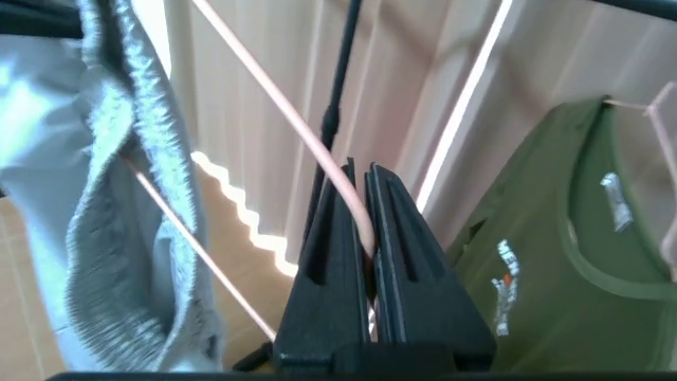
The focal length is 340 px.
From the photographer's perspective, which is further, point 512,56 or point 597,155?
point 512,56

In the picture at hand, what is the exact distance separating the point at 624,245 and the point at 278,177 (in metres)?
0.904

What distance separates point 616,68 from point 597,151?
0.157m

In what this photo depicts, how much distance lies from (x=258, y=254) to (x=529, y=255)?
3.479 ft

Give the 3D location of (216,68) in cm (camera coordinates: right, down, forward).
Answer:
(-35.2, -35.9, 101.2)

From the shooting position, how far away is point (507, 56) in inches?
20.06

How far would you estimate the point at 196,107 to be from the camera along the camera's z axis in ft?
3.847

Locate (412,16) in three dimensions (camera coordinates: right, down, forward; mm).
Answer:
(121, -281, 555)

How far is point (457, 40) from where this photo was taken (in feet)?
1.788

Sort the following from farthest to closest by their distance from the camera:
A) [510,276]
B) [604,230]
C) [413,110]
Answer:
[413,110], [510,276], [604,230]

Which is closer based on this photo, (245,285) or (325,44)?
(325,44)

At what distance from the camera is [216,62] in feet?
3.283

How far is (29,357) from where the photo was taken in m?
1.034

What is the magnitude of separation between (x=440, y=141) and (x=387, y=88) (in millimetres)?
140

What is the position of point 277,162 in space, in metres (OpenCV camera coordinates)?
(-0.177, -0.086, 1.043)

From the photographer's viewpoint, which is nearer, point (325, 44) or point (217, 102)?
point (325, 44)

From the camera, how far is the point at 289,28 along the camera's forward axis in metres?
0.780

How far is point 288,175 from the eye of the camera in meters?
1.066

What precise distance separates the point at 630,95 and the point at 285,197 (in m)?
0.896

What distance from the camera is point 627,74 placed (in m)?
0.427

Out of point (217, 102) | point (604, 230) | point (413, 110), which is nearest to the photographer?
point (604, 230)

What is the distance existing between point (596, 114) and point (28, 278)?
164.8 cm

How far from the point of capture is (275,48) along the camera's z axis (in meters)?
0.817
